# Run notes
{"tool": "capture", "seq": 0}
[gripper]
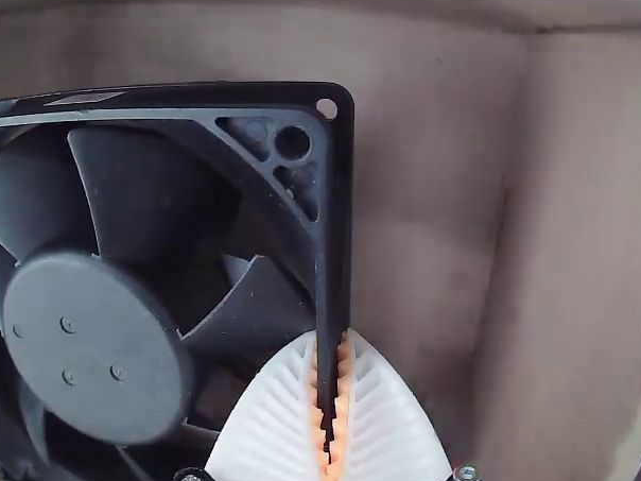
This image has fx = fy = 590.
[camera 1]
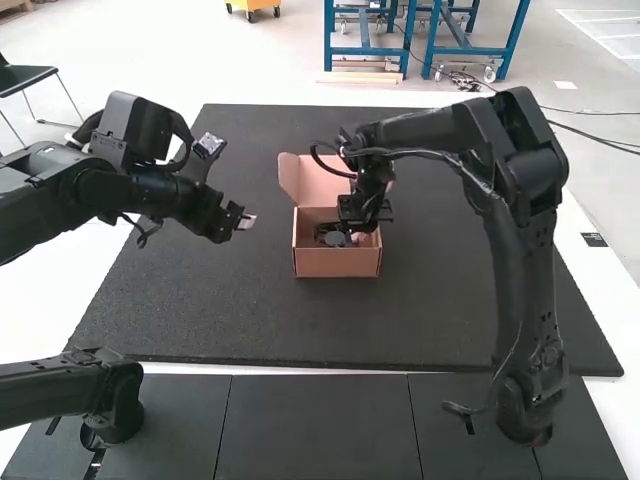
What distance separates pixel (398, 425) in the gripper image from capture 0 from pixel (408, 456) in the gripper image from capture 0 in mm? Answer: 8 mm
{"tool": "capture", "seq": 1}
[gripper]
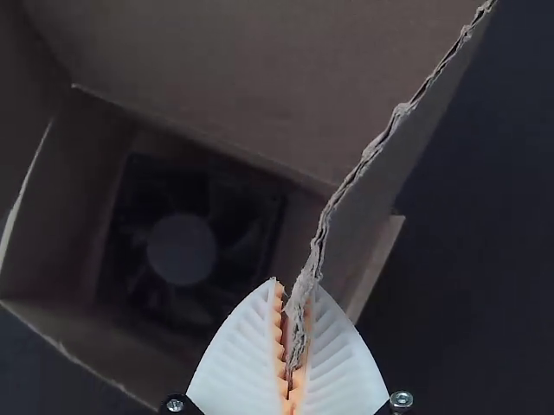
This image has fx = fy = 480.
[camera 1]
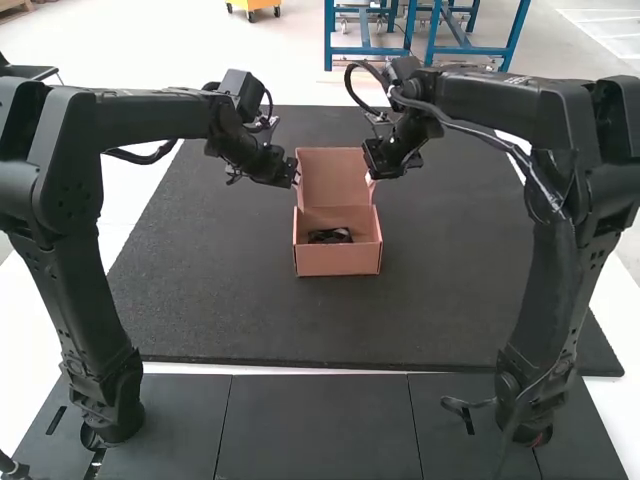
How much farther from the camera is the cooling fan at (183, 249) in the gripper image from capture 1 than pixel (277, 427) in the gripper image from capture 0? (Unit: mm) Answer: 148 mm
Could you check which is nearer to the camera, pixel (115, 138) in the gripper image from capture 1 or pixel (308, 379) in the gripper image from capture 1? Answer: pixel (308, 379) in the gripper image from capture 1
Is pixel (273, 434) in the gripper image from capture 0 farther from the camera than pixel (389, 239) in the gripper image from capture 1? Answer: no
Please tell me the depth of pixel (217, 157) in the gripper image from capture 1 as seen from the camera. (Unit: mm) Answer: 270 mm
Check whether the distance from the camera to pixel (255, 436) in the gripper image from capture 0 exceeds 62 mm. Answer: yes
